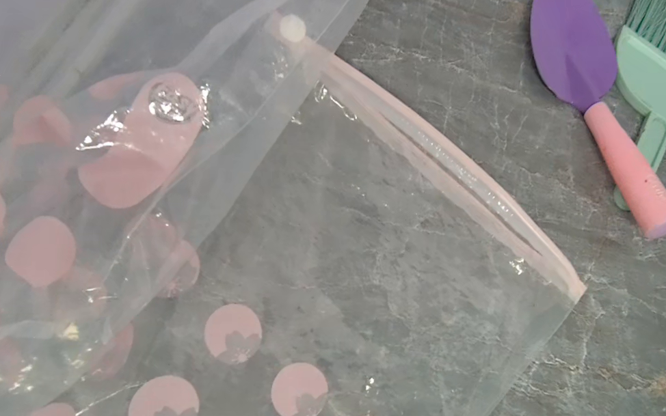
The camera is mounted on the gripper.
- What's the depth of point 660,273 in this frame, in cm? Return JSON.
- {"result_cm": 29.7}
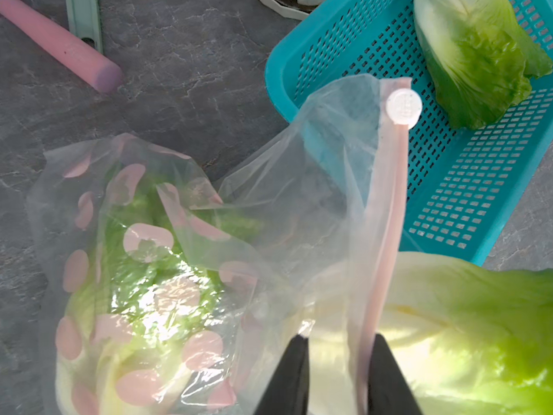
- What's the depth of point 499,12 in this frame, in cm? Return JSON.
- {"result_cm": 26.5}
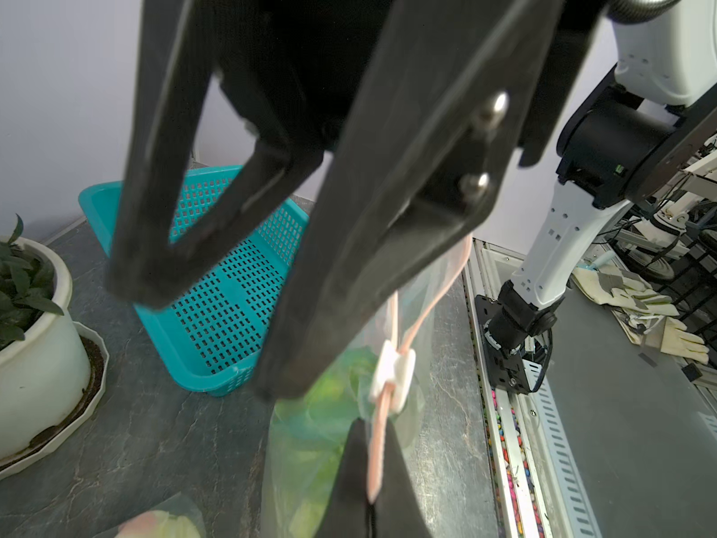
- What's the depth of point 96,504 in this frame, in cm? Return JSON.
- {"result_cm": 29.2}
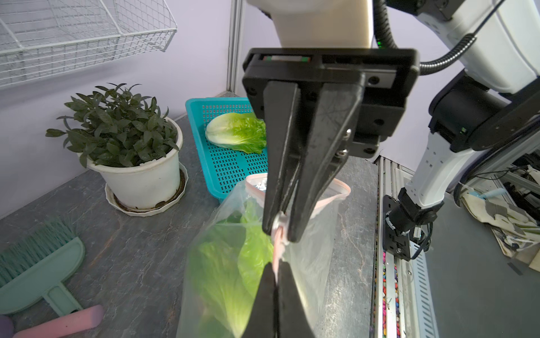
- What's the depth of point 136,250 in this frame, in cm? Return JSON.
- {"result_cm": 36.8}
